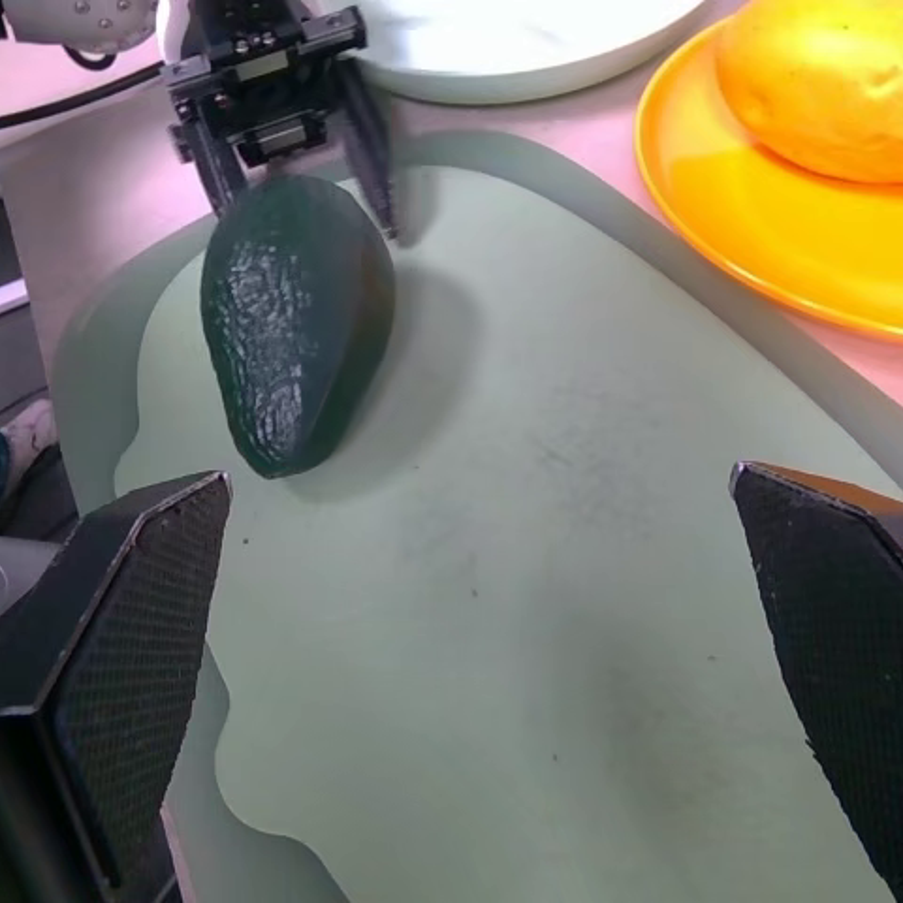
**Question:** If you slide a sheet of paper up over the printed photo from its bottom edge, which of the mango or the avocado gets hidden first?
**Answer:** The avocado

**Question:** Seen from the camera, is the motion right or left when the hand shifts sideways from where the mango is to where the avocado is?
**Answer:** Left

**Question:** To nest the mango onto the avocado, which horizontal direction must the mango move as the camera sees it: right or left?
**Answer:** Left

